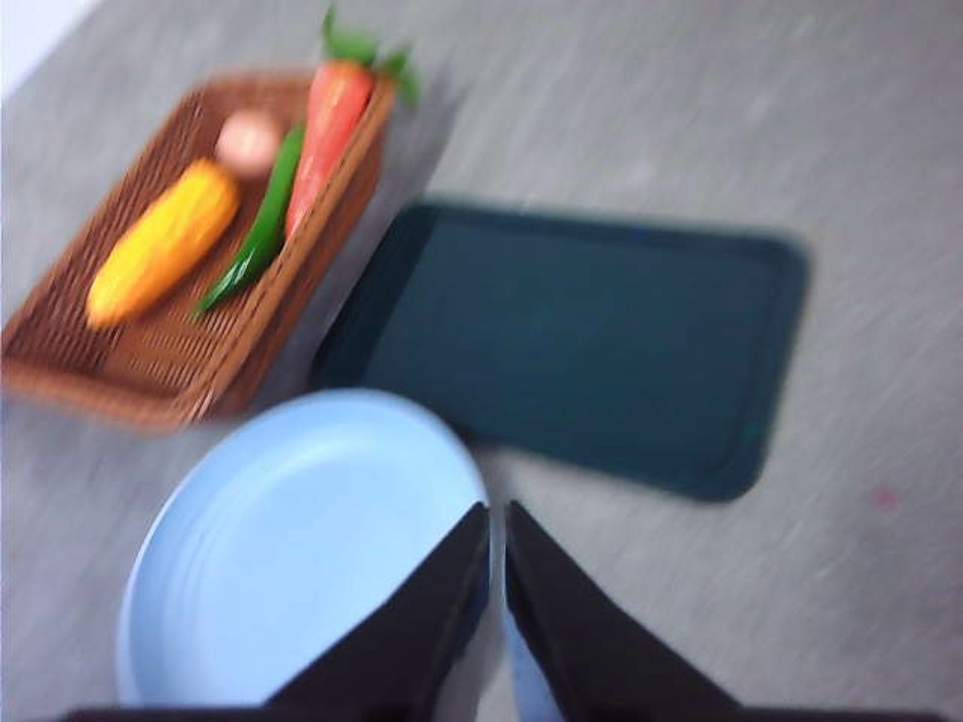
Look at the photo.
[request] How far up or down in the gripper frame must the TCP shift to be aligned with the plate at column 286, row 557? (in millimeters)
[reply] Should be 158 millimeters down.
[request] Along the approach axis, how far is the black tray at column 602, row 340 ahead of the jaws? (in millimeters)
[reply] Looks like 251 millimeters.
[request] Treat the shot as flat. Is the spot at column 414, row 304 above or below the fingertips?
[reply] In the shot, the spot at column 414, row 304 is above the fingertips.
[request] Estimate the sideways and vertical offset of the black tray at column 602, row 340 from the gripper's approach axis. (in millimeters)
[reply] You'd move 60 millimeters right and 55 millimeters down.
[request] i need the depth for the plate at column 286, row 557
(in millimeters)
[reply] That's 364 millimeters.
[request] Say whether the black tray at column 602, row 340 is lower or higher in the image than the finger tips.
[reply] In the image, the black tray at column 602, row 340 appears higher than the finger tips.
